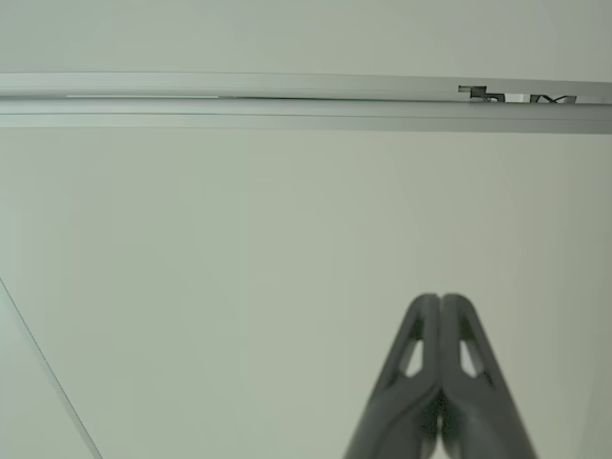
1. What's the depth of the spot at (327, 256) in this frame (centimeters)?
It's about 81.1 centimeters away.
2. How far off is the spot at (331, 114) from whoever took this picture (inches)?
Maybe 27.8 inches.
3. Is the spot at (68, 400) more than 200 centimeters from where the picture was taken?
Nope
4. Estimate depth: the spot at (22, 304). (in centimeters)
100.9 centimeters or so.
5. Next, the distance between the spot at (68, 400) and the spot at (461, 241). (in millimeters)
approx 830 millimeters
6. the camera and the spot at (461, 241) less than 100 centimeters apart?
Yep
